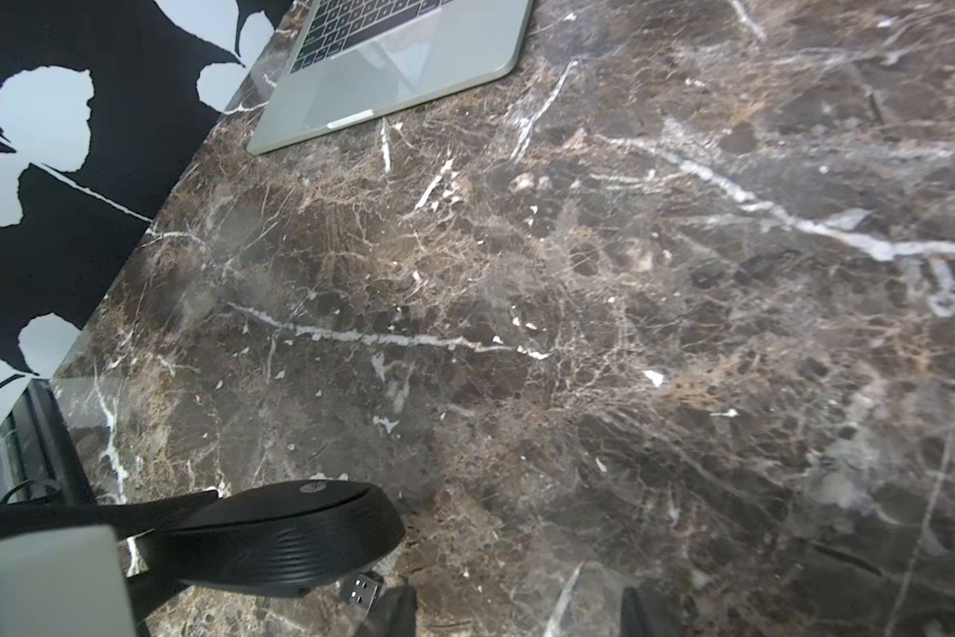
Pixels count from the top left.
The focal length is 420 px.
<question>Euclidean distance, fingertips → the laptop at x=407, y=37 in centimetres? Reply in plain English.</question>
<answer>Straight-line range from the fingertips to the laptop at x=407, y=37: 42.4 centimetres.</answer>
